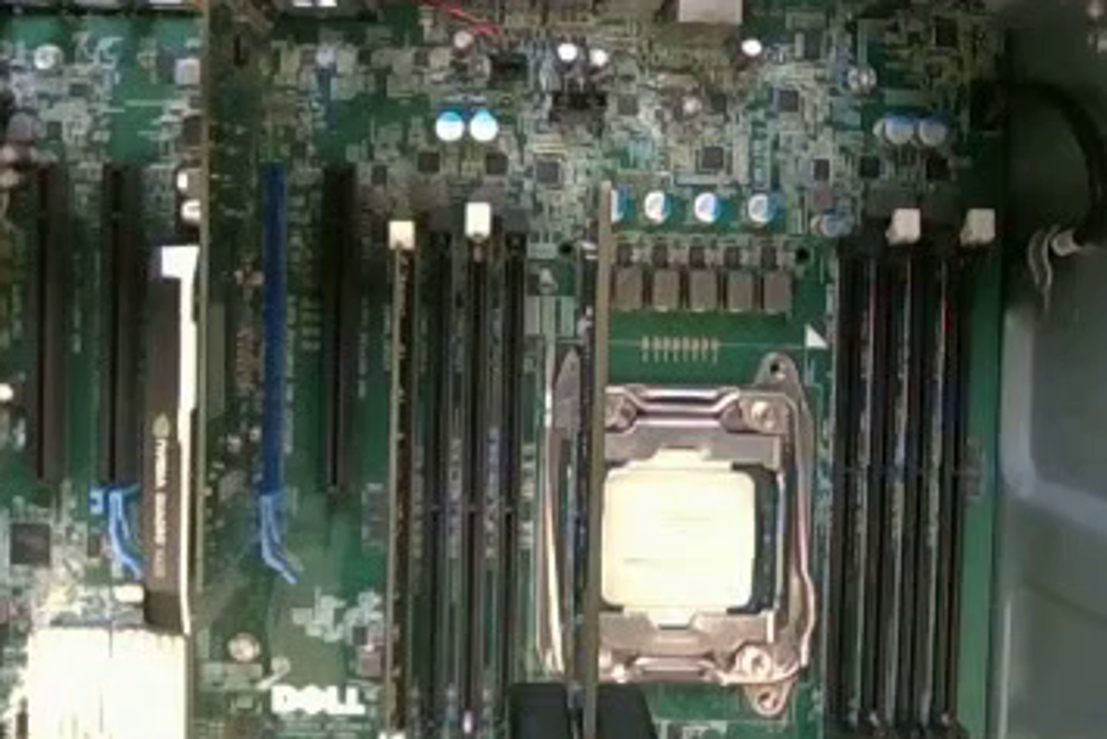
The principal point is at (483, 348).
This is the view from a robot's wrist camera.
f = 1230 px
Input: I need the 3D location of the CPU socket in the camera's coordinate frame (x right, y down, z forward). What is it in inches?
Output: (2.5, 2.8, 13.4)
